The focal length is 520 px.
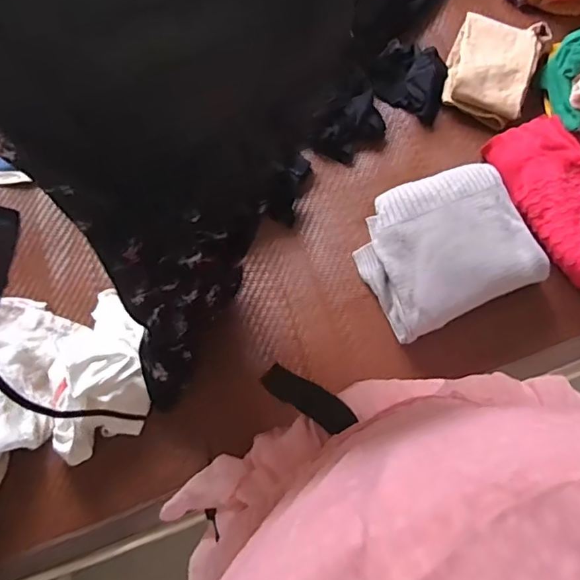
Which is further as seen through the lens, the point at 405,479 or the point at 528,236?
the point at 528,236

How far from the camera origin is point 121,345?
0.802 meters

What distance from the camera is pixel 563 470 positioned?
7.35 inches

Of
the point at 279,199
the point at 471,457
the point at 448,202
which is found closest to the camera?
the point at 471,457

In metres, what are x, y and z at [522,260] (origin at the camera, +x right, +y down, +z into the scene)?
(0.360, -0.048, 0.771)

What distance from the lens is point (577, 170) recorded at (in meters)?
0.819

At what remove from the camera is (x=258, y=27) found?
77.2 cm

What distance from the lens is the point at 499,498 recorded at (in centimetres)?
19.2

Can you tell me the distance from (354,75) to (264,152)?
21.1 centimetres

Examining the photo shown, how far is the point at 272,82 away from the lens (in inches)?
32.06

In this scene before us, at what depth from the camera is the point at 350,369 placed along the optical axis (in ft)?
2.719

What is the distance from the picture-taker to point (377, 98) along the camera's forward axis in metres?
0.917

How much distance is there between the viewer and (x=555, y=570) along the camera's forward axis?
0.569ft

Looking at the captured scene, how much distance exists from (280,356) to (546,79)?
678 mm

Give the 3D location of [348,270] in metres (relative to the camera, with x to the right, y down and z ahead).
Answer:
(0.102, -0.037, 0.862)

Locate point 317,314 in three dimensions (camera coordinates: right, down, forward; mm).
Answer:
(48, 34, 849)

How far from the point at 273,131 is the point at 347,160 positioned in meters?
0.143

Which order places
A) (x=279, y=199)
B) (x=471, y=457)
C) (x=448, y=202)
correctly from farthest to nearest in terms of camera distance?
(x=279, y=199) → (x=448, y=202) → (x=471, y=457)

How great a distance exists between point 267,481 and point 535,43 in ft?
2.817

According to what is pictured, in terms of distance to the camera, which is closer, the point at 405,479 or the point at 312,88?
the point at 405,479

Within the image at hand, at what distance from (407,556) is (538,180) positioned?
76.5cm

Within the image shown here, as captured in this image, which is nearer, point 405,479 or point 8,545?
point 405,479

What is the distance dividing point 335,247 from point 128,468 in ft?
1.513
